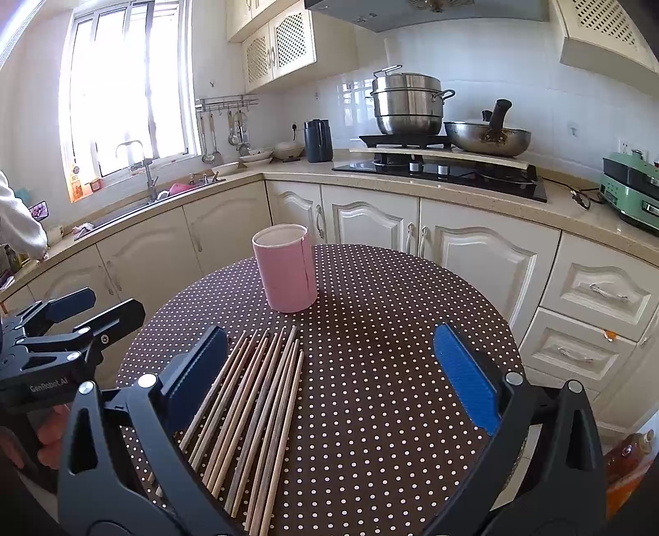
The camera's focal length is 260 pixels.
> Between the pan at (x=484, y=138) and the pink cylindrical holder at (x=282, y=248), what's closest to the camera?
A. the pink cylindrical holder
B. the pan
A
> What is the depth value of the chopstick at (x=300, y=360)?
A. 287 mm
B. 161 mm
A
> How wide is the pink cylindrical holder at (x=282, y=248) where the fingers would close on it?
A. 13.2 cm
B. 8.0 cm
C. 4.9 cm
B
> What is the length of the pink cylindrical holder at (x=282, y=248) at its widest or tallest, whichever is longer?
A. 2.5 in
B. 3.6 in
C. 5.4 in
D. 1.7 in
C
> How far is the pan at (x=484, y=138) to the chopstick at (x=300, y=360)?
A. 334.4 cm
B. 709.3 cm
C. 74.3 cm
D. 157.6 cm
C
